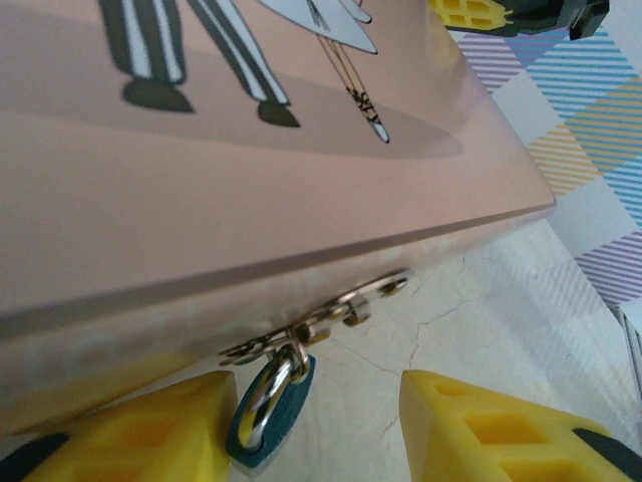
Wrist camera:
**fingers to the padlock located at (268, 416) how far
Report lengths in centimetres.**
2.0

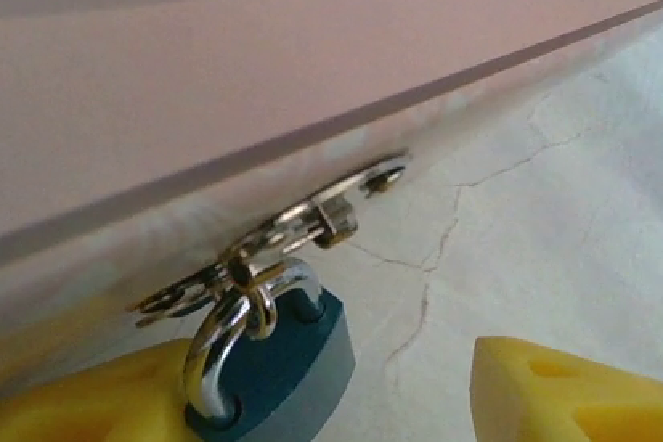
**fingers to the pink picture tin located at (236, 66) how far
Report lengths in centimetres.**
5.8

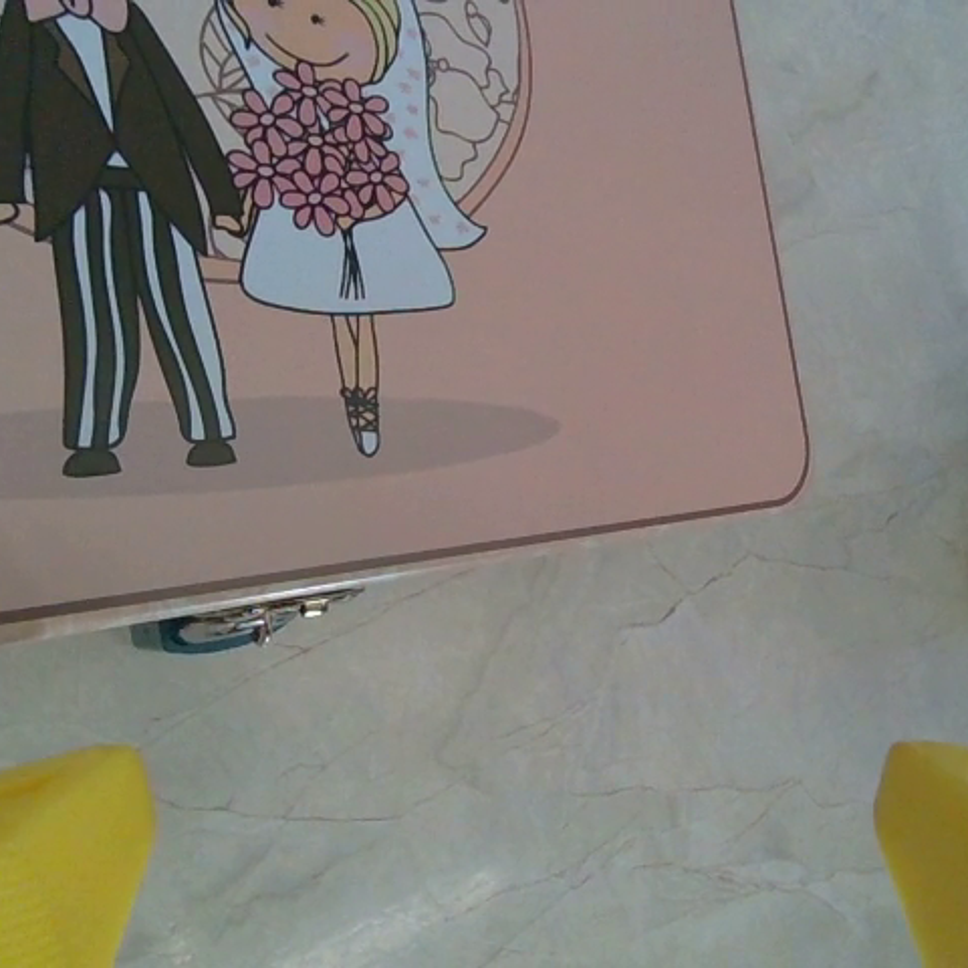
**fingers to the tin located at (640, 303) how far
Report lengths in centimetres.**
9.8

